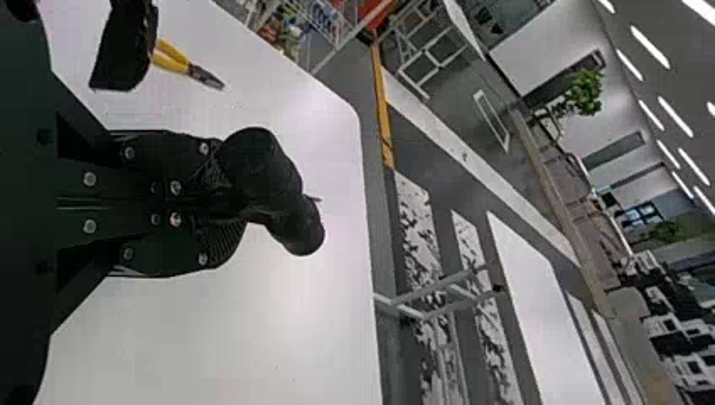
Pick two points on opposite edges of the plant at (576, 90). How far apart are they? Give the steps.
Physical size: about 83.0 cm
Edge pixels: (575, 113), (577, 72)
Size in the image = sqrt((577 - 575)^2 + (113 - 72)^2) = 41 px
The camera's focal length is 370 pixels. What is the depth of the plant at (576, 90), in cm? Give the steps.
Distance from the camera = focal length * physical size / size in the image = 370 * 83.0 / 41 = 749.0 cm
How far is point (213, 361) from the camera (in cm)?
41.5
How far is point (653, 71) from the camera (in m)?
6.594
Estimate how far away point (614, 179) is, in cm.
878.1
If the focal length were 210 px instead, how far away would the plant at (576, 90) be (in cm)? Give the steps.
Distance from the camera = focal length * physical size / size in the image = 210 * 83.0 / 41 = 425.1 cm
